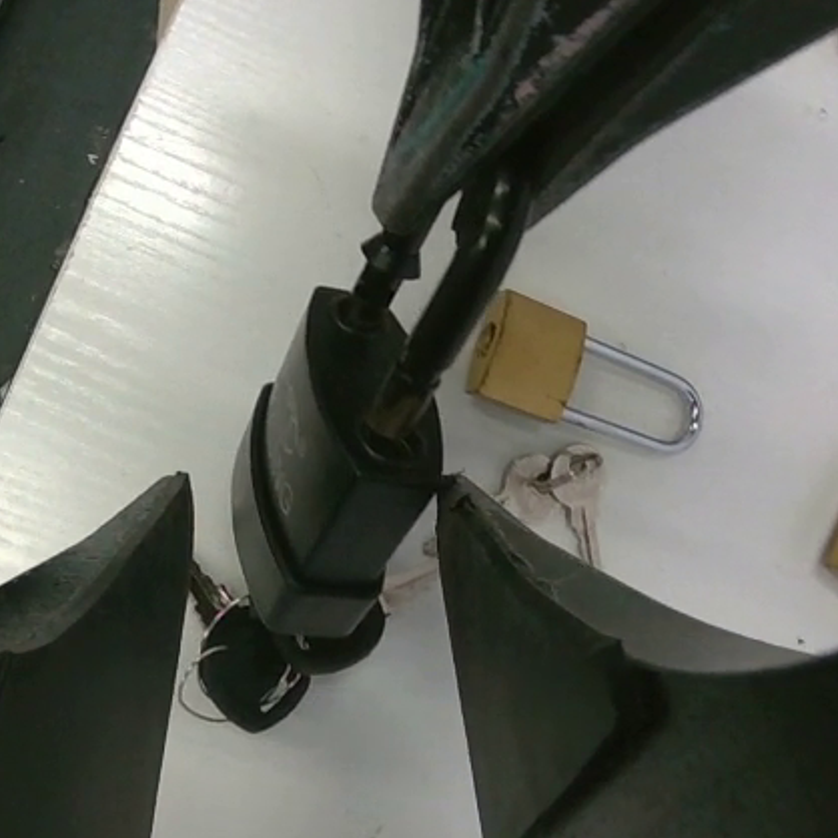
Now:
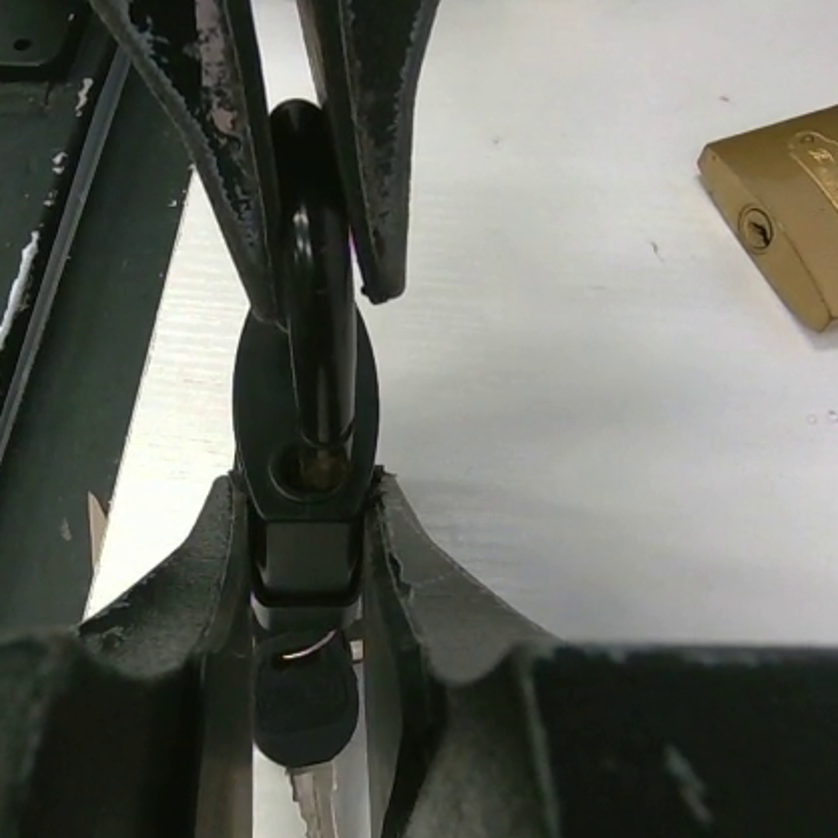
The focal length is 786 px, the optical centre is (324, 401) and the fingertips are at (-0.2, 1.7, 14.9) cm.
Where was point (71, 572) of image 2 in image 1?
[131, 24]
